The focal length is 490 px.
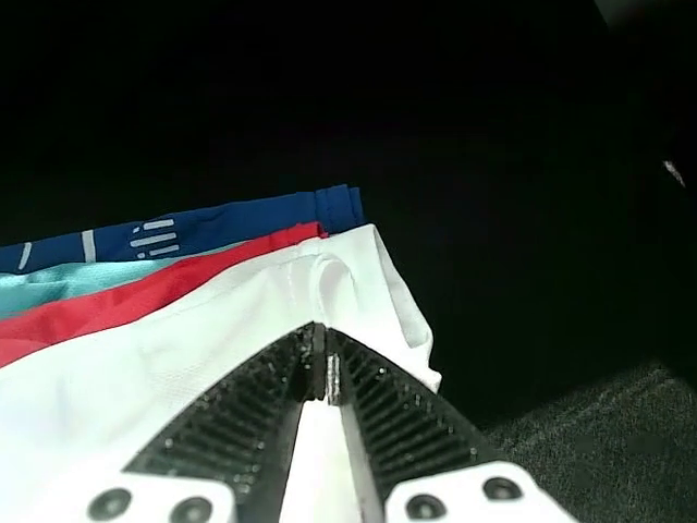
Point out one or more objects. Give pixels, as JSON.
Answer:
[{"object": "white shirt", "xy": [141, 381]}]

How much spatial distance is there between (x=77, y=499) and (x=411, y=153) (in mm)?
247

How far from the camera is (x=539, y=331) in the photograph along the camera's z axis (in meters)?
0.271

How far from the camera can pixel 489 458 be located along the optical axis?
88mm

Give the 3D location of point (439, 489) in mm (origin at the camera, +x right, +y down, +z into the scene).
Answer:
(15, 37, 78)

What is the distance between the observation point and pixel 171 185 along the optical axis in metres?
0.249

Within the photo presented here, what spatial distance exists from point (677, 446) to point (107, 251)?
0.998 feet

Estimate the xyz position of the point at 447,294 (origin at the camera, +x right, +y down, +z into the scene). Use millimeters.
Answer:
(56, 21, 266)

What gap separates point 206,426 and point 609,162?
1.025 ft

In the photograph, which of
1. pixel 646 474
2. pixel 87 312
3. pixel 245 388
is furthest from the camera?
pixel 646 474

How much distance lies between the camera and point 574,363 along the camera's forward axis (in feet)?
0.885

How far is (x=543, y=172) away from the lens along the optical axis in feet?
1.000

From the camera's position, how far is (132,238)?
0.209 metres

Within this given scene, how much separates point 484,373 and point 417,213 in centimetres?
9.3

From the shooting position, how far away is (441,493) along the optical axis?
0.077 m

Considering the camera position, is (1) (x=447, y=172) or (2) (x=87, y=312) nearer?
(2) (x=87, y=312)

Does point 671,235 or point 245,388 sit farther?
point 671,235

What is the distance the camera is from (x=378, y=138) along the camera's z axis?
0.285 m
